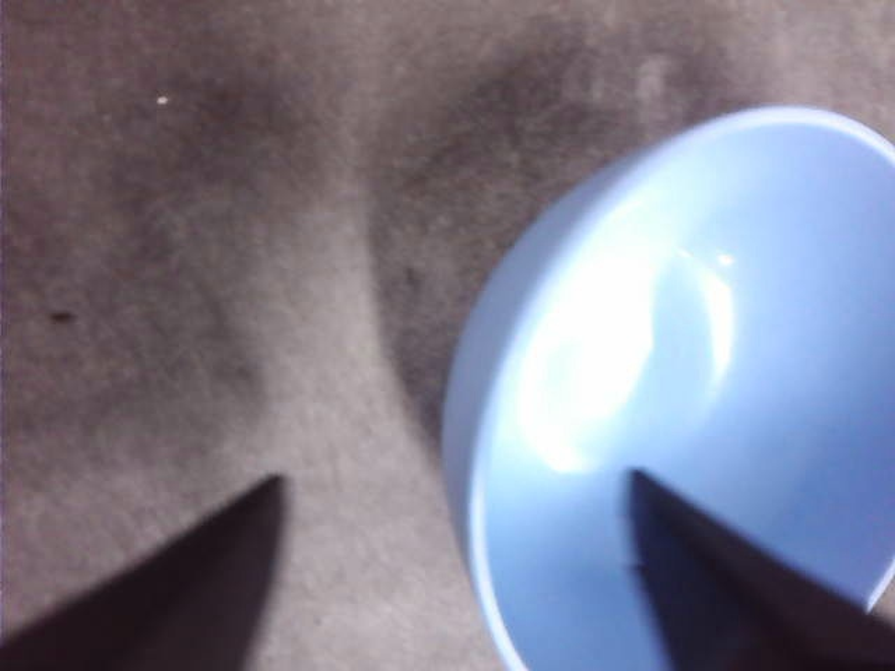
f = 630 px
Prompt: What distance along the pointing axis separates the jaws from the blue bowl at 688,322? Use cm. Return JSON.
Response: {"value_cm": 6.4}

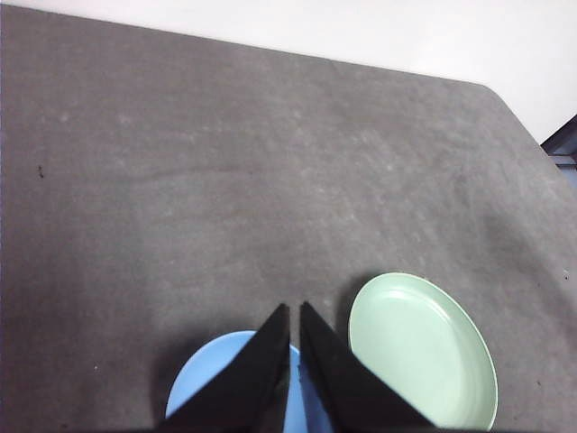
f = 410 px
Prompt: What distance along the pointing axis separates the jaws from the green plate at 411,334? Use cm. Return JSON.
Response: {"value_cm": 30.8}

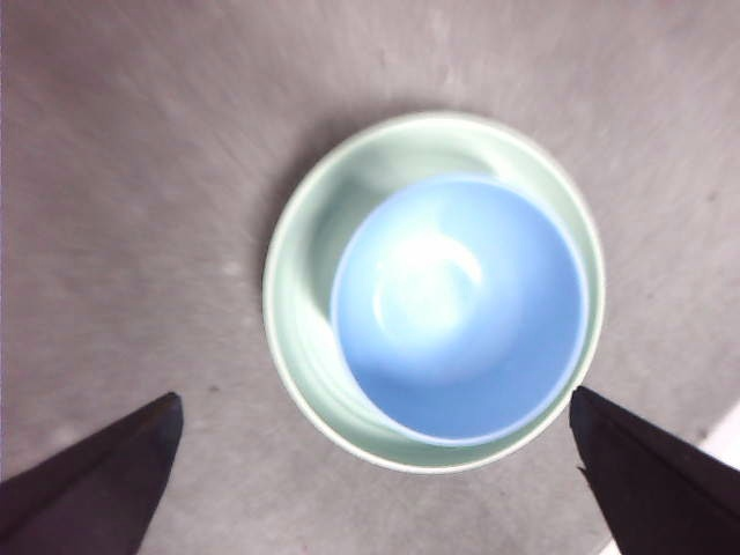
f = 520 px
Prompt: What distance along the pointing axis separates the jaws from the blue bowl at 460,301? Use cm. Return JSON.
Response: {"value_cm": 19.1}

